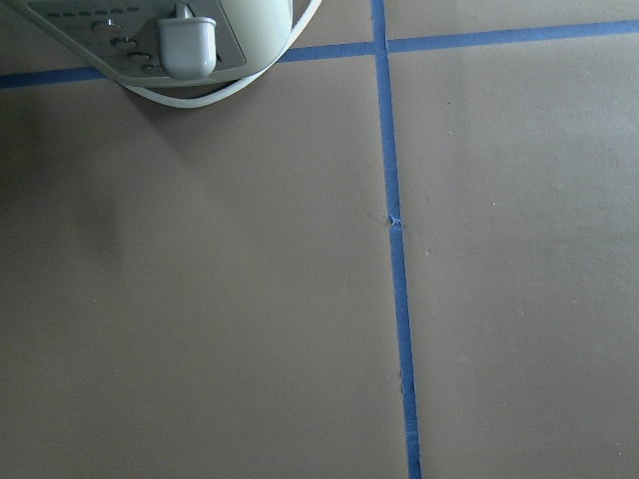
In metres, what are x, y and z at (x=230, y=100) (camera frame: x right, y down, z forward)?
(-0.069, -0.109, 0.355)

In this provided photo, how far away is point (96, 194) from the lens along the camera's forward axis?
35.7cm

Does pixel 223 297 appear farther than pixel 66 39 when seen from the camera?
Yes

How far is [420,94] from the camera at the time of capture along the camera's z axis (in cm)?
35.6

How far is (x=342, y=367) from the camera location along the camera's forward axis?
1.183 feet

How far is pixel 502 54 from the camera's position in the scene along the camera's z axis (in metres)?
0.35

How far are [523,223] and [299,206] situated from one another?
6.84 inches

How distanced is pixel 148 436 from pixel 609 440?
36.1 cm

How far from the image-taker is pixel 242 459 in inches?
14.26

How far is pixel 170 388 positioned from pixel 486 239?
27.1cm

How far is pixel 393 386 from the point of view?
1.184ft

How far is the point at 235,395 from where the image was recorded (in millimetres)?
361

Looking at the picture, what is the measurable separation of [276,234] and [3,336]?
22.7 cm

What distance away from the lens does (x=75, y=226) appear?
1.172 feet

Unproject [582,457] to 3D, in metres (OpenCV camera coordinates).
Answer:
(0.206, 0.169, 0.362)

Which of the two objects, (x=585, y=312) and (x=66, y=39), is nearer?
(x=66, y=39)

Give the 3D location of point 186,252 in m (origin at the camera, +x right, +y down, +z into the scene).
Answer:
(-0.103, 0.008, 0.358)

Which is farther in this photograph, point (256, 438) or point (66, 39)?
point (256, 438)

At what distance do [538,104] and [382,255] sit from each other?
0.17 meters

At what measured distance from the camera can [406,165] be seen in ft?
1.17

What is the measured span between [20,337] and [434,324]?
12.66 inches
